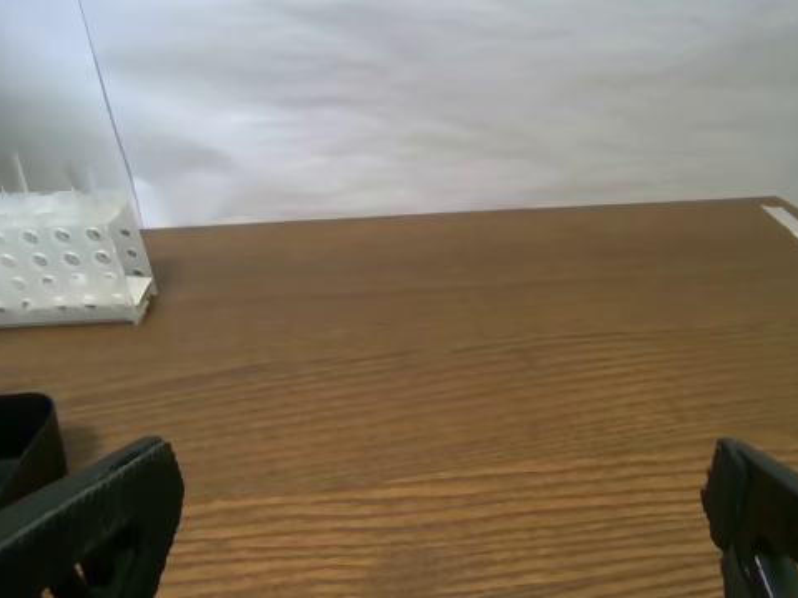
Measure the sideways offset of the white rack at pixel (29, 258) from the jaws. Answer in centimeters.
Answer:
33 cm to the left.
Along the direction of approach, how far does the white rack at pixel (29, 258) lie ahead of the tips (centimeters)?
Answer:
Approximately 27 cm.
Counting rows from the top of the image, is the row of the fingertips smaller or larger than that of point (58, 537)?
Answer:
Smaller.
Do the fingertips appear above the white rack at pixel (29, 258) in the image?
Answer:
No.
